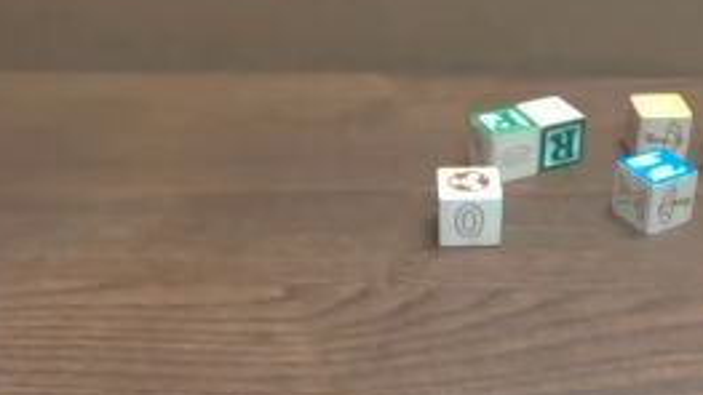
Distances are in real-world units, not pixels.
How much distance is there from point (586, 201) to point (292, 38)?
27.1 cm

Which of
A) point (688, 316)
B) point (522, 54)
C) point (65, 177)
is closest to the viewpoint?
point (688, 316)

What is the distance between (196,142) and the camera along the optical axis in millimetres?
547

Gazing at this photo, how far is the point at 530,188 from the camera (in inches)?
18.69

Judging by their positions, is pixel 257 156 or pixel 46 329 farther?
pixel 257 156

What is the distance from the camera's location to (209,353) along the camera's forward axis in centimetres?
37.5

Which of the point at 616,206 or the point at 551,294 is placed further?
the point at 616,206

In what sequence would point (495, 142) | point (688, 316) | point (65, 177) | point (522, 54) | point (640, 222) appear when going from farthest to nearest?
point (522, 54), point (65, 177), point (495, 142), point (640, 222), point (688, 316)

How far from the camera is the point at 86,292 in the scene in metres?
0.417

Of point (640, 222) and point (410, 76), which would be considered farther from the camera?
point (410, 76)

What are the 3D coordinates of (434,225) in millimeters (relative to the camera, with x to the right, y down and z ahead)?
(44, 14, 448)

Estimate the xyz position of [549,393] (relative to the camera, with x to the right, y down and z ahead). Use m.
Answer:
(0.079, 0.078, 0.339)

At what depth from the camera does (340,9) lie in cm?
61.7

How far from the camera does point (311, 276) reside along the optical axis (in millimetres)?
418

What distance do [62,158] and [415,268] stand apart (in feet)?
0.797

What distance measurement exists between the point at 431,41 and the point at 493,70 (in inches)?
1.95

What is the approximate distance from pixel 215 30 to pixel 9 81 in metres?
0.151

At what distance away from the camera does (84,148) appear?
0.548 meters

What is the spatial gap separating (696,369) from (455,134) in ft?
0.765

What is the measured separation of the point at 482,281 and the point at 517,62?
258 millimetres

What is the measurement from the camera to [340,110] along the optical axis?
1.886 feet

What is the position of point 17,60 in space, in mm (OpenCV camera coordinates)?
(-250, -104, 683)

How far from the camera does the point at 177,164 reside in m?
0.524
